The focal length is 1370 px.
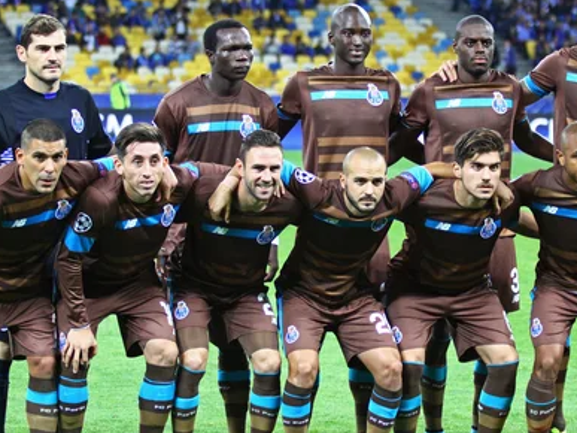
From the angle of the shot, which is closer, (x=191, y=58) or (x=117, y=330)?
(x=117, y=330)

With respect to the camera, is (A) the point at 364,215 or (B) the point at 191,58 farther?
(B) the point at 191,58

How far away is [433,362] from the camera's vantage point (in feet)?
25.1

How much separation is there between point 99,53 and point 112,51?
1.23 feet

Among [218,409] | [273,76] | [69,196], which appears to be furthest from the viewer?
[273,76]

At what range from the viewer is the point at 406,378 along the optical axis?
7138 mm

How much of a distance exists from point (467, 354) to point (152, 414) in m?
1.72

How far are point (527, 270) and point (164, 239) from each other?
7.99m

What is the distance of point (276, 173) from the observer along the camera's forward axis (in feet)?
22.4

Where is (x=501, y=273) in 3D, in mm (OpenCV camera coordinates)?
(1203, 324, 7729)

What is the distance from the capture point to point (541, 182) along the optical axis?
23.6 feet

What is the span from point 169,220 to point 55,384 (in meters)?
1.00

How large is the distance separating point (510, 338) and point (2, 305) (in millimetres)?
2635

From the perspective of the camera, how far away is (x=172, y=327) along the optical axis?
6.98 metres

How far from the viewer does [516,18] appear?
36.5 metres

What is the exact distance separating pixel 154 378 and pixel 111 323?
5.11m

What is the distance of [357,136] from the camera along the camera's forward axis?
777 cm

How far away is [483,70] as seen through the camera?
7.75 m

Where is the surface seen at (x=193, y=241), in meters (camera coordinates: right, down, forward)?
(-0.50, 0.13, 7.25)

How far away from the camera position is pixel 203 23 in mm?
35333

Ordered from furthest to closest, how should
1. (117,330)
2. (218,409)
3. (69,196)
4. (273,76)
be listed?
(273,76), (117,330), (218,409), (69,196)

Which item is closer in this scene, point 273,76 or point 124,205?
point 124,205

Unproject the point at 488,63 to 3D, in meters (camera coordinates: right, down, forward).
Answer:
(1.13, -0.86, 7.74)
